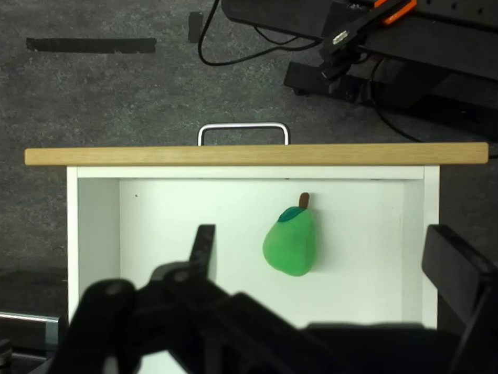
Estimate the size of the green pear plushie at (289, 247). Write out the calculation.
Physical span ≈ 7.2 cm
Edge pixels: (288, 208), (290, 275)
Span in the image = √((290 − 288)² + (275 − 208)²) = 67 px
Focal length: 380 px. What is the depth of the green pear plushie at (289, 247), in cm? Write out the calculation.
Distance = focal length × physical span / span in the image = 380 × 7.2 / 67 = 40.8 cm
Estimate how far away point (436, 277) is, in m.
0.149
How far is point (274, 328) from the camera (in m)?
0.087
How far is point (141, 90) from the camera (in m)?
1.289
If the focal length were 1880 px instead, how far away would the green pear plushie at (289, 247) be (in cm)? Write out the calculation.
Distance = focal length × physical span / span in the image = 1880 × 7.2 / 67 = 202.0 cm
